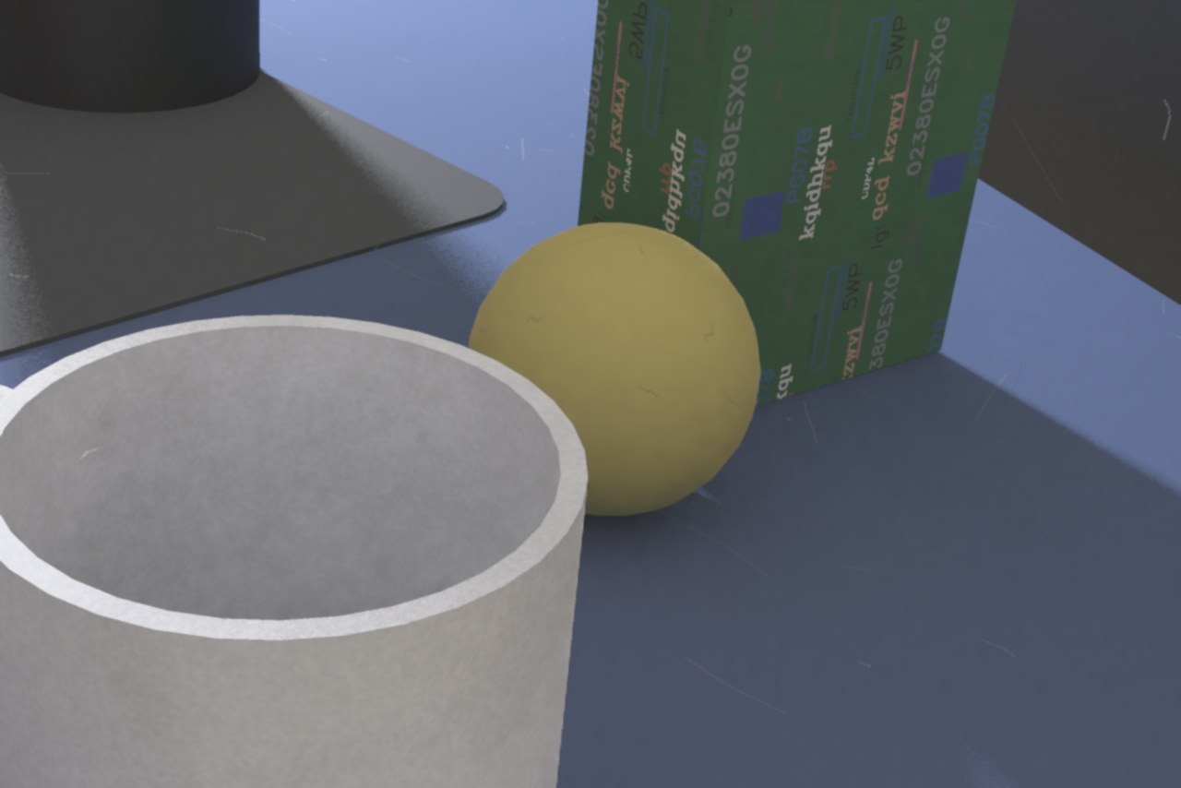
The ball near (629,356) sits 292 mm from the camera.
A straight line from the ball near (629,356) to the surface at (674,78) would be 69 mm long.
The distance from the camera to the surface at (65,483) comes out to 197 mm.
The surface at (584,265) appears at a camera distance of 299 mm.
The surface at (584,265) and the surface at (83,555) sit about 121 mm from each other.
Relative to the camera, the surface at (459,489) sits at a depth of 212 mm.
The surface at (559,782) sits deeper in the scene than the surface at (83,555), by 54 mm.
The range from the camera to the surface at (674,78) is 330 mm.
